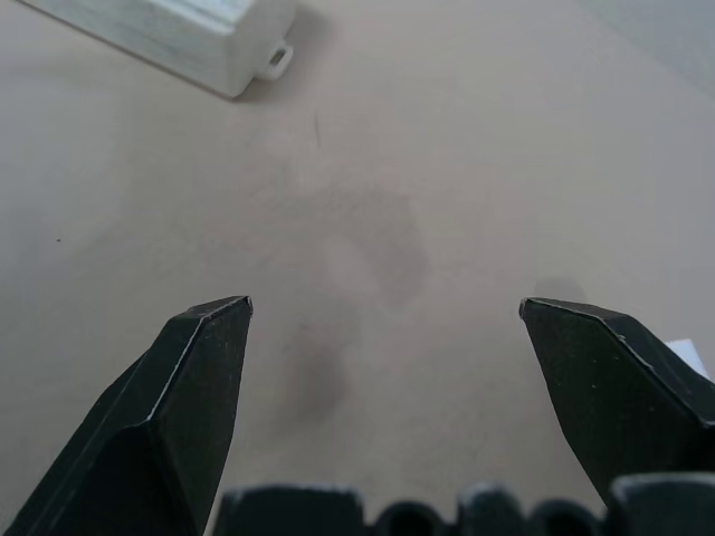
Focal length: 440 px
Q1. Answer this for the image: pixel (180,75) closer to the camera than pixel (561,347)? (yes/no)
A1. no

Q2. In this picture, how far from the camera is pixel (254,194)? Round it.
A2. 16 centimeters

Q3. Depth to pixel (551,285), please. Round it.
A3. 17 centimeters

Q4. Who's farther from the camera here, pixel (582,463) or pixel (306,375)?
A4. pixel (306,375)

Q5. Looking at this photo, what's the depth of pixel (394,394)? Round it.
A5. 14 centimeters

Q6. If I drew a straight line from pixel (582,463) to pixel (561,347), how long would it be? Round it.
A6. 2 centimeters

